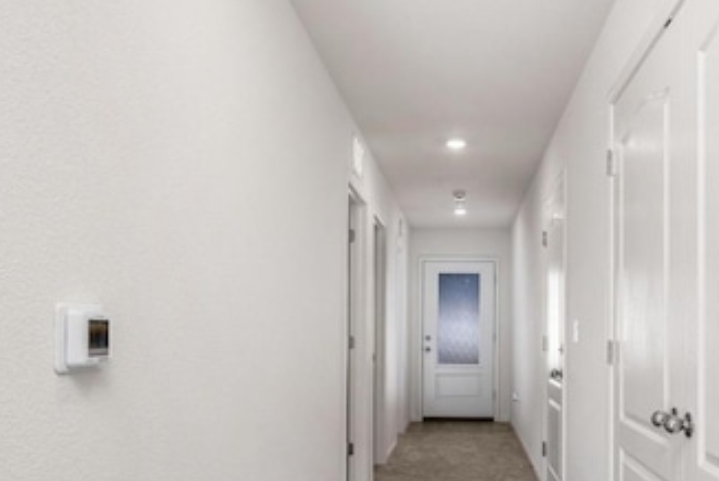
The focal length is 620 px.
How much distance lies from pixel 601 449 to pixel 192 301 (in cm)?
186

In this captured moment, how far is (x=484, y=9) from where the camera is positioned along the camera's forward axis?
8.92 ft

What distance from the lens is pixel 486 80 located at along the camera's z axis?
136 inches

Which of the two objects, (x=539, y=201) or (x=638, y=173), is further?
(x=539, y=201)

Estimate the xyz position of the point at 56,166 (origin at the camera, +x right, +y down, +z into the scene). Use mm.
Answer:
(-501, -115, 1165)

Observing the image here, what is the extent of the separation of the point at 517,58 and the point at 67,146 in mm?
2475

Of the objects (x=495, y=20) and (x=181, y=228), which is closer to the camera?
(x=181, y=228)

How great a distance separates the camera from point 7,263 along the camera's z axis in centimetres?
102

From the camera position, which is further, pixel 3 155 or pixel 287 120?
pixel 287 120

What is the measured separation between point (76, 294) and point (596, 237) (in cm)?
224

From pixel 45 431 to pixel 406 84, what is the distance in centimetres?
287

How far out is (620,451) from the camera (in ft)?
7.16

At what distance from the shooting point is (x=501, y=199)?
20.9 feet

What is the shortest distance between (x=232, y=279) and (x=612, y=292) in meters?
1.47

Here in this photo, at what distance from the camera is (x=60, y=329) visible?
1.13m

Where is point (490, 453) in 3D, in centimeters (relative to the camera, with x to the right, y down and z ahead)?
(130, 209, 570)

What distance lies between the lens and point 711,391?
1350 millimetres

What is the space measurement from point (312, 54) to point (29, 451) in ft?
7.86

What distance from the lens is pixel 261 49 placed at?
2.33m

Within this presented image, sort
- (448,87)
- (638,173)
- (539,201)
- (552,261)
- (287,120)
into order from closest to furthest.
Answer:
(638,173)
(287,120)
(448,87)
(552,261)
(539,201)

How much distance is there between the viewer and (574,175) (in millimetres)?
3382

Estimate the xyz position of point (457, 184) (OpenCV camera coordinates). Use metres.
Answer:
(0.95, -0.51, 5.80)

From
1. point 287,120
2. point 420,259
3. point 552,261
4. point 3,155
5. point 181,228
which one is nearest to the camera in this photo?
point 3,155
